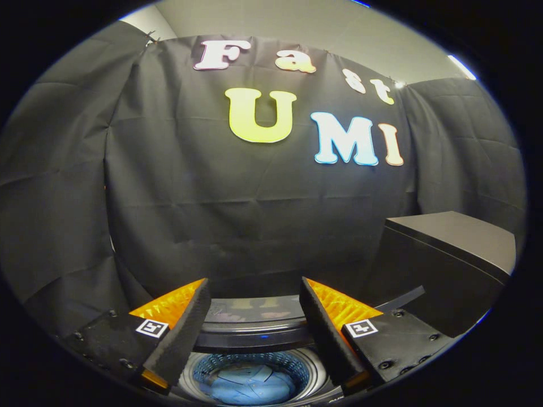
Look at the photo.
Is the point at <343, 246> or is the point at <208, 158> the farther one from the camera?
the point at <343, 246>
Measure the straight-line distance from the point at <345, 125> to the point at <208, 158>. Give it in cm. No need to be exact. Say it as you would aloud.
sixty-eight centimetres
Less than 40 centimetres between the lens and the point at <384, 204>? (Y/N)
N
Now find how far the point at <343, 246> is from the point at <157, 241>. Give it in cm. No need to be exact. Say it as you would aloud.
eighty-three centimetres
Let me know the depth of the point at <302, 238>. Give it in cm. No need to be exact. Say it as you would aloud.
eighty centimetres
